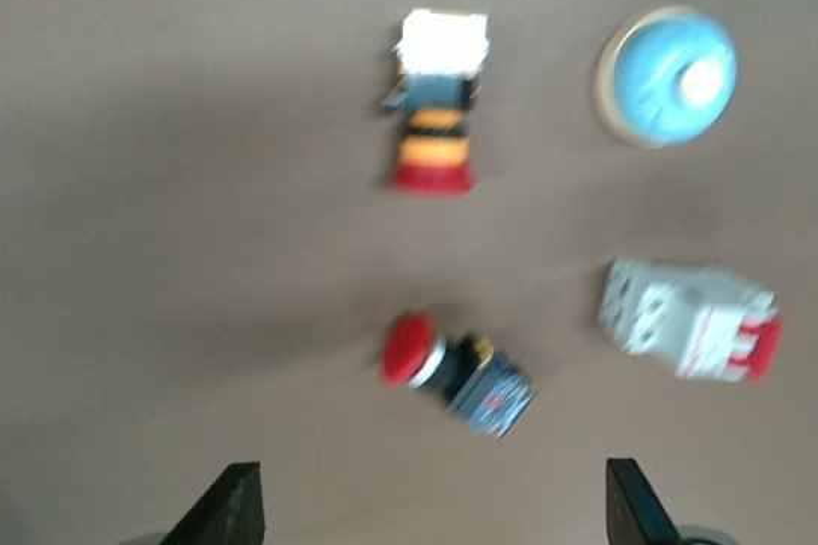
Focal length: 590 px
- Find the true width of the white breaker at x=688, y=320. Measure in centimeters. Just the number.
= 9
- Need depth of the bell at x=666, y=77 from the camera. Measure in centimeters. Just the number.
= 27
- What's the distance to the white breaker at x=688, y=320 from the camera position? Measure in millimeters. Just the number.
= 284
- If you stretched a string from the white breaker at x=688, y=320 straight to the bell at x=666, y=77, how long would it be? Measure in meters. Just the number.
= 0.12
